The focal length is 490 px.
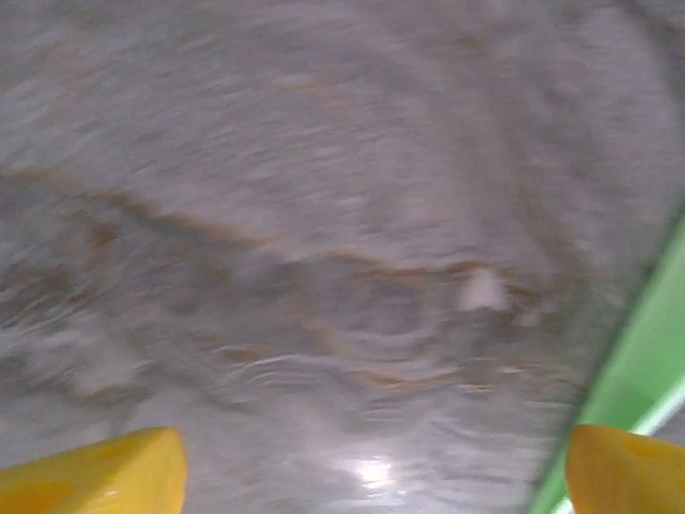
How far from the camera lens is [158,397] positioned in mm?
146

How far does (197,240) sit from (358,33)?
0.082 meters

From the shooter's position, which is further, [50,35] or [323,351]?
[323,351]

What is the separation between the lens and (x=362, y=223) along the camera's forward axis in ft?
0.545

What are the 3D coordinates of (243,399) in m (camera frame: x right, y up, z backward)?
(-0.031, -0.045, -0.156)

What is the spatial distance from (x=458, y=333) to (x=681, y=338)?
14.7 cm

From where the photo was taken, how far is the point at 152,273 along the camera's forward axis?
0.142 meters

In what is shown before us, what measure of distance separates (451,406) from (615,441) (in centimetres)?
11.7

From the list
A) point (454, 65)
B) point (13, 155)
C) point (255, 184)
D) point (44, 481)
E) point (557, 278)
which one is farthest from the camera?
point (557, 278)

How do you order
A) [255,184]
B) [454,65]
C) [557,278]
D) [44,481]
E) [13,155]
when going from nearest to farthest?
[44,481]
[13,155]
[255,184]
[454,65]
[557,278]

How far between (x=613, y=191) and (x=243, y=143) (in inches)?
6.46

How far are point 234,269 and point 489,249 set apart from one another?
3.85 inches

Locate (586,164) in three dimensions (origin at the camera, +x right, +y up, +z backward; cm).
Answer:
(10.4, 4.0, -20.5)

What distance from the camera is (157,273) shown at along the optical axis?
14.2 centimetres

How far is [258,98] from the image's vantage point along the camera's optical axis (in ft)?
0.486

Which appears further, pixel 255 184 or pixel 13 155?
pixel 255 184

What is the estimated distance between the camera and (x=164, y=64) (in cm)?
13.7

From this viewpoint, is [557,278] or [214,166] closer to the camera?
[214,166]

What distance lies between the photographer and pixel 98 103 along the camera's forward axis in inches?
5.19

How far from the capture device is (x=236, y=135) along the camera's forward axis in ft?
0.481

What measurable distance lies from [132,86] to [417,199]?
0.095m

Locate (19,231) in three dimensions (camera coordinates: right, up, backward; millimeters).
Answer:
(-82, 6, -128)

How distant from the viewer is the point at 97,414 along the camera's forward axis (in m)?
0.140
